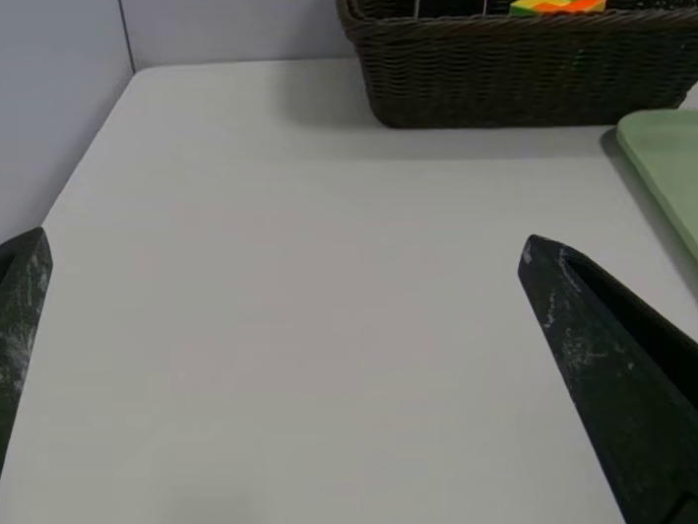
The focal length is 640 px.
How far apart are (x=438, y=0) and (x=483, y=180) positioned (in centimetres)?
19.8

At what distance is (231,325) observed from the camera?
357mm

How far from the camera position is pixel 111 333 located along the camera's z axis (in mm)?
349

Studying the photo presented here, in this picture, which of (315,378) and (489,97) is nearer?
(315,378)

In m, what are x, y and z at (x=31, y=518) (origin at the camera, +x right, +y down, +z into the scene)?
(-0.140, 0.114, 0.259)

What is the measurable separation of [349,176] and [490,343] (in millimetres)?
182

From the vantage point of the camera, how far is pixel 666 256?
411 mm

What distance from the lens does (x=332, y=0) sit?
2.082 ft

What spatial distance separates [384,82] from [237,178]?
5.36 inches

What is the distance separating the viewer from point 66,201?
1.491ft

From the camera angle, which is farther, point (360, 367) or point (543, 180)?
point (543, 180)

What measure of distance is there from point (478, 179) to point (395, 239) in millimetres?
96

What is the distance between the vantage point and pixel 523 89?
1.667 ft

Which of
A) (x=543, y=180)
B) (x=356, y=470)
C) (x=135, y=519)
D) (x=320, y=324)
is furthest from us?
(x=543, y=180)

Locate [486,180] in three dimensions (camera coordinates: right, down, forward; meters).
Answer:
(0.095, -0.058, 0.477)

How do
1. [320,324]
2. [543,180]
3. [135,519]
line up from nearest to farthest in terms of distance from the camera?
[135,519] → [320,324] → [543,180]

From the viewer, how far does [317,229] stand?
0.429 m

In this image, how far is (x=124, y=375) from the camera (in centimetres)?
32.5

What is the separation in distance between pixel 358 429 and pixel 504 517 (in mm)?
71

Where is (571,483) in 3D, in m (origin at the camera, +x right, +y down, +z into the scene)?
(0.093, 0.094, 0.288)

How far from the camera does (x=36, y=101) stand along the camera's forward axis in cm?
45.2

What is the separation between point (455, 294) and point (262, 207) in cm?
15.1

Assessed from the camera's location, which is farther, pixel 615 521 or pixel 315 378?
pixel 315 378
